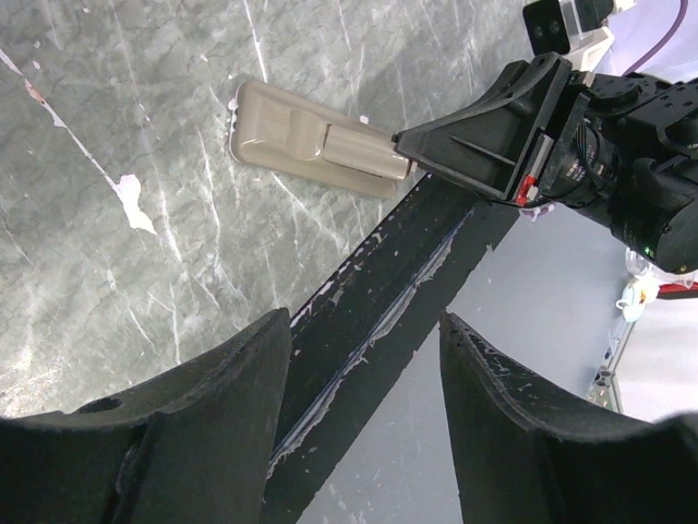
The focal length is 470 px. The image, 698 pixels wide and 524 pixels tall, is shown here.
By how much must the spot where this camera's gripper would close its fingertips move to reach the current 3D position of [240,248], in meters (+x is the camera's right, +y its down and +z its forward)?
(-0.072, -0.027, 0.149)

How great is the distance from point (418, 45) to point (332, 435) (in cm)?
32.0

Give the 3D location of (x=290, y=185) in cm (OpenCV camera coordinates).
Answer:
(-3.8, -5.1, 31.9)

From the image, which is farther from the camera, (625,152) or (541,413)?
(625,152)

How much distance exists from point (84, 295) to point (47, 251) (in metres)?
0.027

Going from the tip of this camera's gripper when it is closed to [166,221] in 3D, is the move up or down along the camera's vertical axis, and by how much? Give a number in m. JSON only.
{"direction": "up", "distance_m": 0.041}

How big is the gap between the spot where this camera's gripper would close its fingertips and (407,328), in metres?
0.260

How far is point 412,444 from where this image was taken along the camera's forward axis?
42.6cm

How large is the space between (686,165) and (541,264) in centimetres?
28.3

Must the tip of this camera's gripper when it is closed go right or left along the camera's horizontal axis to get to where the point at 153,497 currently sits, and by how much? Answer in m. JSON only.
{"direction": "left", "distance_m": 0.031}

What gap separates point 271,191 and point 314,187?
0.035 meters

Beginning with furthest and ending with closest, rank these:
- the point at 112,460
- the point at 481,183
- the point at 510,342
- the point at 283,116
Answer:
the point at 510,342 > the point at 481,183 > the point at 283,116 > the point at 112,460

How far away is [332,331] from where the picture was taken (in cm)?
35.3

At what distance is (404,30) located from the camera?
1.229 feet

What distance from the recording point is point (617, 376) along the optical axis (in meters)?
0.785

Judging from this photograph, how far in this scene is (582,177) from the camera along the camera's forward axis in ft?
1.018

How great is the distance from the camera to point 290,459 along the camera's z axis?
0.332 m

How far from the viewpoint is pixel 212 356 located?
10.6cm

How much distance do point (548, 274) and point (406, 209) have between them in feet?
0.915

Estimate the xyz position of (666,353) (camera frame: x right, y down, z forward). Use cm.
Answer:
(68.0, 19.5, 95.1)

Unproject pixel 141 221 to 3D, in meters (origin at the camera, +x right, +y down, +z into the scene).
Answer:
(-0.110, -0.022, 0.258)

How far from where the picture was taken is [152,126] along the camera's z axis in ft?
0.846

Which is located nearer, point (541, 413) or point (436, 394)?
point (541, 413)

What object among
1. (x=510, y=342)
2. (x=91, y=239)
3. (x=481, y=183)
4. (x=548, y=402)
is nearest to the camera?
(x=548, y=402)

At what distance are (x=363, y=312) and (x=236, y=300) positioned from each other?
0.363 ft

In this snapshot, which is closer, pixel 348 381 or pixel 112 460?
pixel 112 460

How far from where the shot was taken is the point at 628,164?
12.19 inches
